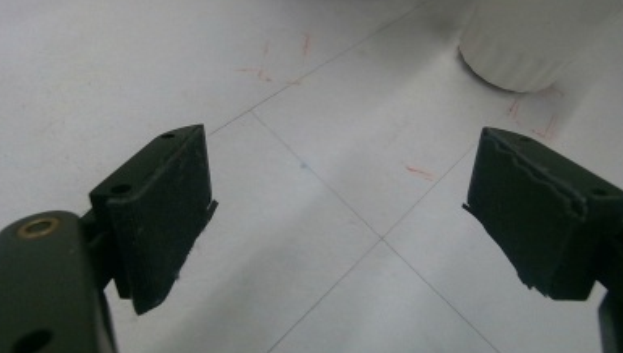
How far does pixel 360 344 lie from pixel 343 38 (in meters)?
0.171

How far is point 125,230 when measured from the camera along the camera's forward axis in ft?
0.232

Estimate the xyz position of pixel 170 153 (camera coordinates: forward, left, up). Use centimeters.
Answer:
(8.6, 3.4, 0.6)

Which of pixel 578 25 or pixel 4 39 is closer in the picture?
pixel 578 25

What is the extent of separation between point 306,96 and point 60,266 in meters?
0.149

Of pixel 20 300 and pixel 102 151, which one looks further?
pixel 102 151

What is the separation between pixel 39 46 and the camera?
0.188m

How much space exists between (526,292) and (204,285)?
135 millimetres

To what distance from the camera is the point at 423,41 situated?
0.223 meters

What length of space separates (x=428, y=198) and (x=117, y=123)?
15.3 centimetres

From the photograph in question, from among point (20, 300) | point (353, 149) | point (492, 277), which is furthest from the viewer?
point (353, 149)

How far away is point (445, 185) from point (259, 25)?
0.473 ft

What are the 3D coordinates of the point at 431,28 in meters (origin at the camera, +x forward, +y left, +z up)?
(0.229, -0.078, 0.097)

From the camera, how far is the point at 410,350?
13.2cm

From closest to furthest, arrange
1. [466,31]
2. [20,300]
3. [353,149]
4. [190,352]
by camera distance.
[20,300], [190,352], [353,149], [466,31]

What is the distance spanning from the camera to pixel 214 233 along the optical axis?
14.8cm

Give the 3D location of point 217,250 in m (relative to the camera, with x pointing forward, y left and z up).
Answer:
(0.144, 0.038, -0.030)

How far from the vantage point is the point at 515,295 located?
0.484ft

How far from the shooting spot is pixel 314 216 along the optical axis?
6.17 inches

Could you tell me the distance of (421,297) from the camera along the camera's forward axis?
0.469 ft

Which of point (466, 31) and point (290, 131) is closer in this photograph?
point (290, 131)

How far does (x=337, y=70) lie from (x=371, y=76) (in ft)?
0.066

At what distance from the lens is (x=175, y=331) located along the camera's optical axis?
0.417ft
